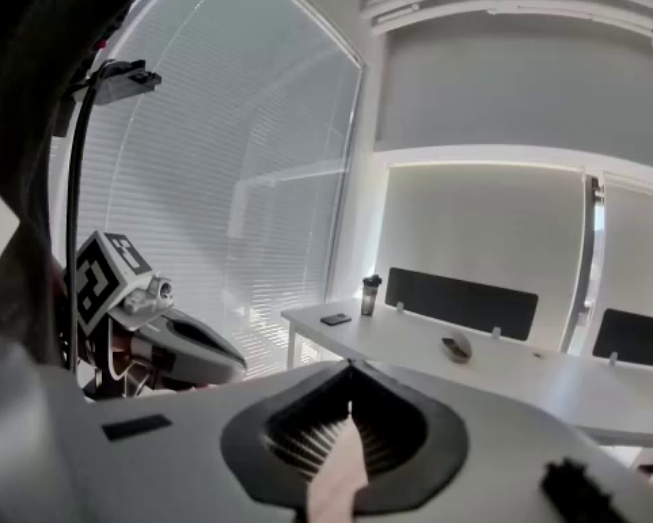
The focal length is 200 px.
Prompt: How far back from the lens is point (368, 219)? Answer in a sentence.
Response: The z-distance from the camera to point (368, 219) is 140.3 cm.

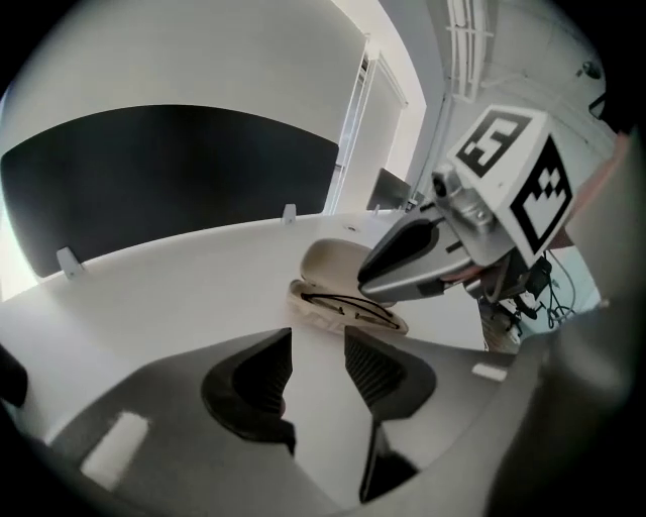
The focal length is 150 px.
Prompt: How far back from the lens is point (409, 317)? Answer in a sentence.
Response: The z-distance from the camera to point (409, 317) is 24.5 cm.

